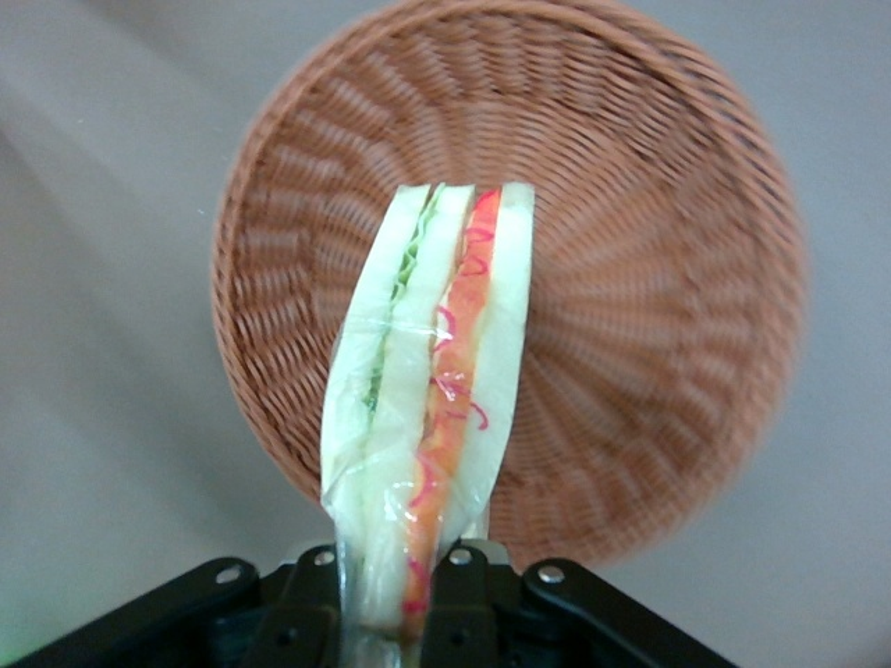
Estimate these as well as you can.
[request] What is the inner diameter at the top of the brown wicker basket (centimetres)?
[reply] 27.0
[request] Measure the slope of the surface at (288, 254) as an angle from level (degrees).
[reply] 57
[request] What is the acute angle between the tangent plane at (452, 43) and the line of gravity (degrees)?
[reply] 36
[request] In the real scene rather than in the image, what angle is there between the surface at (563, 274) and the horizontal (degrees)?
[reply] 2
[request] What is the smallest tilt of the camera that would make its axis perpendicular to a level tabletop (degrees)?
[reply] 17
